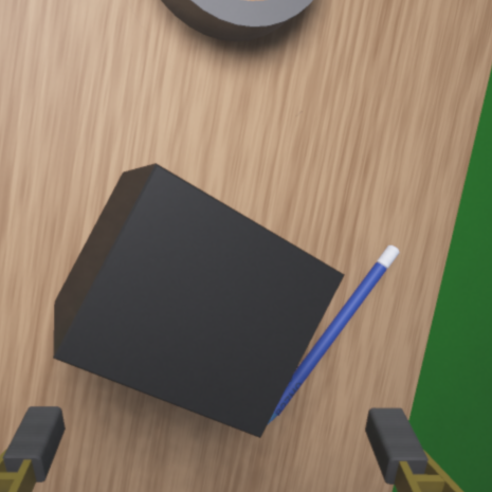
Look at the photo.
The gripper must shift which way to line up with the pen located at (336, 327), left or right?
right
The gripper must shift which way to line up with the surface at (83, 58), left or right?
left
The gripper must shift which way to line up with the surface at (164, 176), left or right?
left
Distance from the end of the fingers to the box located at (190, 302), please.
48 mm
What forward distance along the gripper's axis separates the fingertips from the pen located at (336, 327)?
141 mm
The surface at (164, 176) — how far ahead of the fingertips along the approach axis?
56 mm
